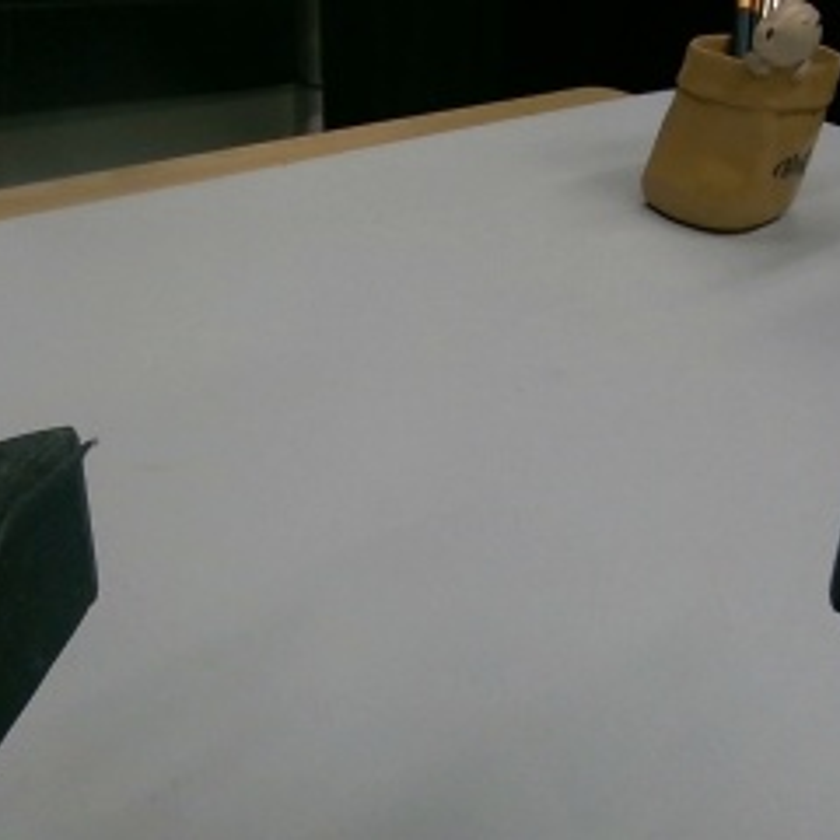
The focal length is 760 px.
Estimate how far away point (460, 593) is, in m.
0.190
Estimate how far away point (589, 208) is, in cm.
40.0
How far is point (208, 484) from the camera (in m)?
0.217
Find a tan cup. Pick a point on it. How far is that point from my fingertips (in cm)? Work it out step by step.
Where the fingertips would meet: at (455, 464), depth ≈ 11.2 cm
Tan cup: at (743, 120), depth ≈ 34.5 cm
Forward = object depth − fingertip depth = 34.5 − 11.2 = 23.3 cm
Right of the fingertips ≈ 15.4 cm
Down from the fingertips ≈ -14.3 cm
Total distance = √(forward² + right² + down²) = √(23.3² + 15.4² + (-14.3)²) = 31.4 cm
